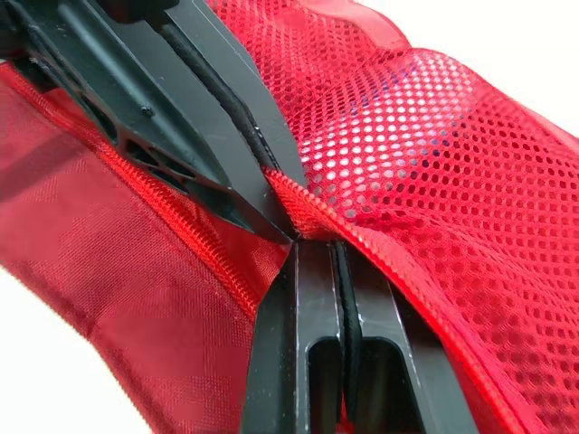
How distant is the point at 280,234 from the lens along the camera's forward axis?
0.296 ft

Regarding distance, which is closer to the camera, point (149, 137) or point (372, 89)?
point (149, 137)

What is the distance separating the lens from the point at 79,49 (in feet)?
0.251

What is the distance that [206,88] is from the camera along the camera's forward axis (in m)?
0.085

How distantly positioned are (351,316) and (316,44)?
0.123 meters

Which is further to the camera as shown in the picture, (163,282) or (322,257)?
(163,282)

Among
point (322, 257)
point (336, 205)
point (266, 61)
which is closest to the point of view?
point (322, 257)

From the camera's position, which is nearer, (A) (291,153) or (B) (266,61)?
(A) (291,153)

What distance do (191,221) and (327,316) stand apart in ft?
0.193

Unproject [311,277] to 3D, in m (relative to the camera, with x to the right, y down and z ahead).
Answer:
(0.004, 0.011, 0.068)

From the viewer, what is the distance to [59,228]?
0.107 m

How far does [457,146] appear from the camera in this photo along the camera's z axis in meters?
0.119

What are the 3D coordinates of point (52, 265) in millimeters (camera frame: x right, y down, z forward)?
(-68, 14, 100)

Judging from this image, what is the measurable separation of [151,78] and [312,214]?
0.047 metres

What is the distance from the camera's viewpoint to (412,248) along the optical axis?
94mm

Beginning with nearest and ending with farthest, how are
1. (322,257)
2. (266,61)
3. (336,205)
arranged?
(322,257) → (336,205) → (266,61)

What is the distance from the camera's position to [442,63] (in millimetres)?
132

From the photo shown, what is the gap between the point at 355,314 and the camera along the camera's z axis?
0.061 meters

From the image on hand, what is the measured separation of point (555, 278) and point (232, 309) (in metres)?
0.098

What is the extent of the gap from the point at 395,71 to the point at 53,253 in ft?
0.422

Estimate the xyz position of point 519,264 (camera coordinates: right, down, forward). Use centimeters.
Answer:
(7.1, 1.4, 10.8)

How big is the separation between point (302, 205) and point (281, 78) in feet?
0.236

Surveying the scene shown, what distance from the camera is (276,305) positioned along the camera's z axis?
66mm
